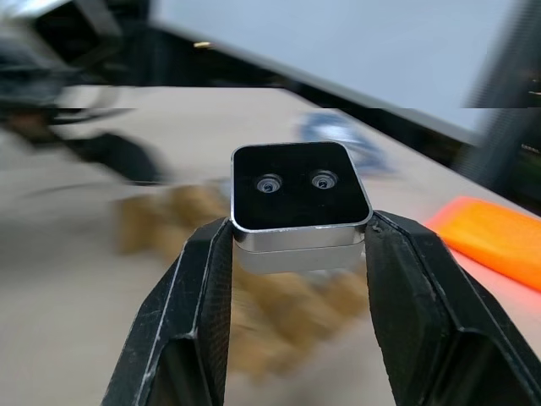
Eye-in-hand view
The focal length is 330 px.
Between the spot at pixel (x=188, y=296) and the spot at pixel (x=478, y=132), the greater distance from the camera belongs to the spot at pixel (x=478, y=132).
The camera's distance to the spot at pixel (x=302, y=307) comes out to 8.8 inches.
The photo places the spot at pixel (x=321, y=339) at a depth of 9.1 inches.
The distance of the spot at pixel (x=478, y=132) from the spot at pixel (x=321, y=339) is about 29.0 inches.
